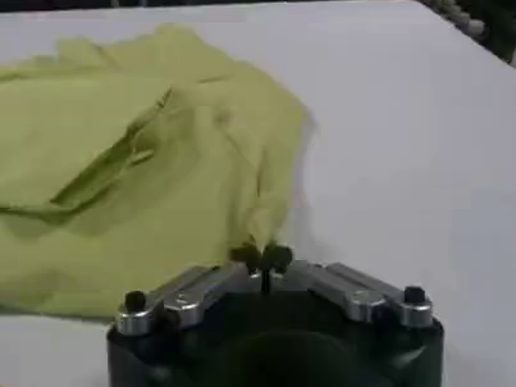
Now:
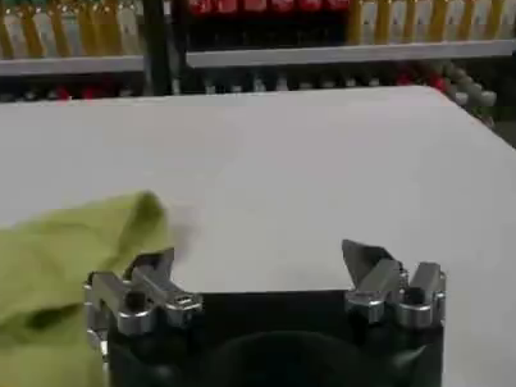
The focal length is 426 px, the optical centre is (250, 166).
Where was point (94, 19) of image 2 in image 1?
out of view
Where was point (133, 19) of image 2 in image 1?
out of view
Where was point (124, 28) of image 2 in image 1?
out of view
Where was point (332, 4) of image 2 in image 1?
out of view
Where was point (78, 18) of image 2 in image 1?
out of view
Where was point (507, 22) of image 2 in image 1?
out of view
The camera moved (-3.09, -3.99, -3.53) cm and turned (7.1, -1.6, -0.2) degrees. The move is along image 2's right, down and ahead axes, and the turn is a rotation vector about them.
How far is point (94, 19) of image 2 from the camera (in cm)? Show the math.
Match in image 1: out of view, so can't triangulate
Depth ≈ 111.0 cm
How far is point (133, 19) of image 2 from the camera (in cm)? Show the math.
Match in image 1: out of view, so can't triangulate
Depth ≈ 110.8 cm
